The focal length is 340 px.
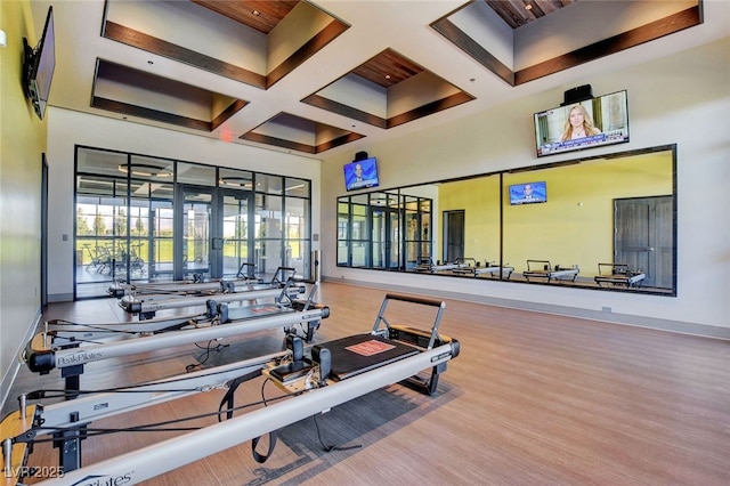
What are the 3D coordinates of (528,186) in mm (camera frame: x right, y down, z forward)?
(4559, -1573, 9352)

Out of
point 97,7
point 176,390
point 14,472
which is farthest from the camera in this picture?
point 97,7

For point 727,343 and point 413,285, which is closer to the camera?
point 727,343

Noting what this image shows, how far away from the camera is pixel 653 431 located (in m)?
2.16

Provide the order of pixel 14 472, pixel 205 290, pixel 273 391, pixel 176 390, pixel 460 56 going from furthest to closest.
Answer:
pixel 205 290
pixel 460 56
pixel 273 391
pixel 176 390
pixel 14 472

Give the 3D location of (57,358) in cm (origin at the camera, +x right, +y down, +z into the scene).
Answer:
(-206, 78, 225)

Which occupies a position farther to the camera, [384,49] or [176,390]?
[384,49]

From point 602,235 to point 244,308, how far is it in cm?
859

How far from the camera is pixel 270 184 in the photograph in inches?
387

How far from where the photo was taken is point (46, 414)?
5.20ft

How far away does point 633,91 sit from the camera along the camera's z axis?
4957 millimetres

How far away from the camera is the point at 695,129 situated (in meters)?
4.47

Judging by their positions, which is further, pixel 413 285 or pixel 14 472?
pixel 413 285

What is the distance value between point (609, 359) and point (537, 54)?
4674 millimetres

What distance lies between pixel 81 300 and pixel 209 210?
323 centimetres

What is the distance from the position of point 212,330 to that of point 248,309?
1188mm

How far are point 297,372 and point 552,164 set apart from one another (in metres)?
5.69

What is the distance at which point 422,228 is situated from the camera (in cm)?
1076

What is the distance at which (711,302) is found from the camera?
4.35 metres

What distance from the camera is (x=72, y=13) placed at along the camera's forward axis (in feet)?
12.7

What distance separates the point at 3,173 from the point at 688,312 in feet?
24.3

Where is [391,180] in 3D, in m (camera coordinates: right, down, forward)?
(0.69, -1.60, 8.66)

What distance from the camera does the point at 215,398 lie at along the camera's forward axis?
2588 mm
